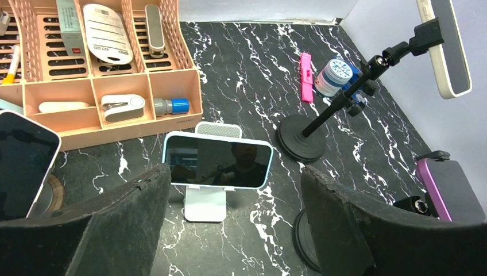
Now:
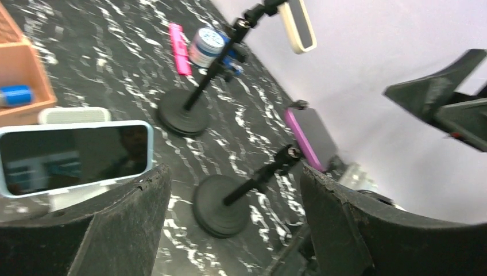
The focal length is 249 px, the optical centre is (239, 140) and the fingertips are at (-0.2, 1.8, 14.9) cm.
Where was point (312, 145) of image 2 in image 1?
[447, 204]
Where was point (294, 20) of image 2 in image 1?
[446, 63]
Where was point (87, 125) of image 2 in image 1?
[225, 138]
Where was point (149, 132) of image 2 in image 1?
[271, 153]
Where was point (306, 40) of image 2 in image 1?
[459, 84]
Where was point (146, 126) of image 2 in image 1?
[270, 147]
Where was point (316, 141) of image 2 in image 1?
[454, 201]
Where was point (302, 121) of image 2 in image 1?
[438, 175]
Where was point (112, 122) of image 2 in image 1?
[244, 139]
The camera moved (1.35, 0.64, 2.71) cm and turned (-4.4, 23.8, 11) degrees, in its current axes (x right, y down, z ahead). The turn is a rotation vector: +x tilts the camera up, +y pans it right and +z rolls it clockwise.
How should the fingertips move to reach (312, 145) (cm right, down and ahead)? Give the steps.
Match in image 1: (447, 204)
Lens distortion: small
With the camera's turn undone = (447, 204) rotated by (4.4, -23.8, -11) degrees = (315, 150)
Shift in y = 150 − 145 = 5 px, too small to triangulate
Estimated depth ≈ 24.2 cm
Right of the camera = (x − centre x) × depth ÷ focal length = (312 − 239) × 24.2 ÷ 249 = 7.1 cm
Down from the camera = (y − centre y) × depth ÷ focal length = (145 − 140) × 24.2 ÷ 249 = 0.5 cm
Offset = (right, down, depth) − fingertips = (7.1, 0.5, 24.2) − (-0.2, 1.8, 14.9) = (7.3, -1.3, 9.3) cm
Between the fingers? no
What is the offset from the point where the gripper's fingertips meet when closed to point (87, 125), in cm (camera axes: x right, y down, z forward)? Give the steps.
Match in image 1: (225, 138)
Lens distortion: small, but the point shifts too little to triangulate reliably
Estimated depth ≈ 27.2 cm
Right of the camera = (x − centre x) × depth ÷ focal length = (87 − 239) × 27.2 ÷ 249 = -16.6 cm
Down from the camera = (y − centre y) × depth ÷ focal length = (125 − 140) × 27.2 ÷ 249 = -1.6 cm
Offset = (right, down, depth) − fingertips = (-16.6, -1.6, 27.2) − (-0.2, 1.8, 14.9) = (-16.4, -3.4, 12.3) cm
Between the fingers? no
